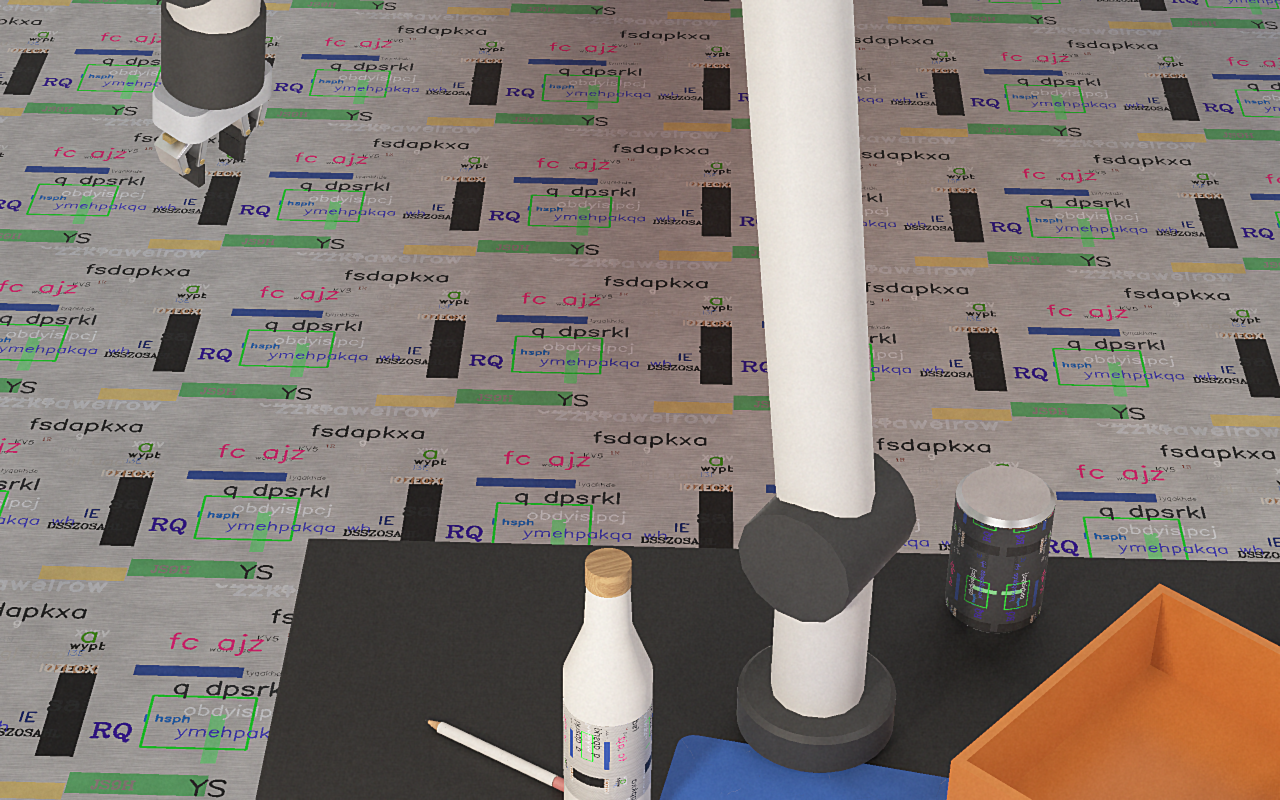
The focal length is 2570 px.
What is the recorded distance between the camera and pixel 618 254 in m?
3.48

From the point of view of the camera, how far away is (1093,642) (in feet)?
6.01

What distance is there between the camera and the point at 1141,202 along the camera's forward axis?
3600 mm

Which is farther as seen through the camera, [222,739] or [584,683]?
[222,739]

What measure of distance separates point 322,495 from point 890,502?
1408mm

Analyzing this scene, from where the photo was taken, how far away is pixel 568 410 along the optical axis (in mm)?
3189

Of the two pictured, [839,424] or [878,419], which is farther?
[878,419]

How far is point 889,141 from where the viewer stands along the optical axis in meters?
3.73

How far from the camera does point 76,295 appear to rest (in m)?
3.38

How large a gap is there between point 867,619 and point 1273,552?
1.32m

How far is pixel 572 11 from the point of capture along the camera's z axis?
4043 millimetres

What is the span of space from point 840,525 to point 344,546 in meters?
0.48

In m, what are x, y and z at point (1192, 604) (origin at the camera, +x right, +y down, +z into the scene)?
(0.402, 0.149, 1.866)

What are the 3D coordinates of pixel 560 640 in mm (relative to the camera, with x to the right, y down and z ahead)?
(-60, 182, 1940)

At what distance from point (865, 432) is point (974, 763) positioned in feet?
0.80

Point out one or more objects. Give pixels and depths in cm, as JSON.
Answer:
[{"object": "bottle", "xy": [607, 691], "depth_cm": 168.4}]

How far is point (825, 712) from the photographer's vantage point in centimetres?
181.9

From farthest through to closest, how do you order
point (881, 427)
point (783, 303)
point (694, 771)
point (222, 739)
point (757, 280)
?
point (757, 280) > point (881, 427) > point (222, 739) > point (694, 771) > point (783, 303)
